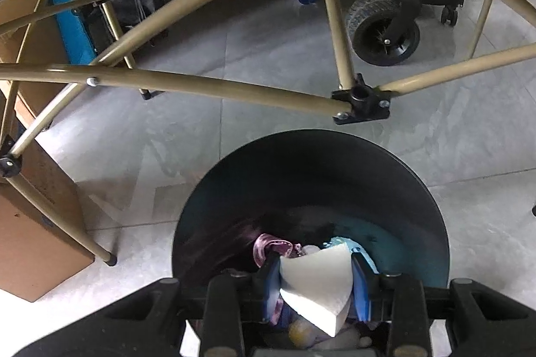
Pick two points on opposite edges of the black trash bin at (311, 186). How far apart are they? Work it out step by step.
Real size ≈ 20.9 cm
Edge pixels: (179, 216), (437, 205)
Size in the image = sqrt((437 - 179)^2 + (216 - 205)^2) = 258 px
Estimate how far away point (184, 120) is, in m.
0.669
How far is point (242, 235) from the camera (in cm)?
36.2
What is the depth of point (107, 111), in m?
0.694
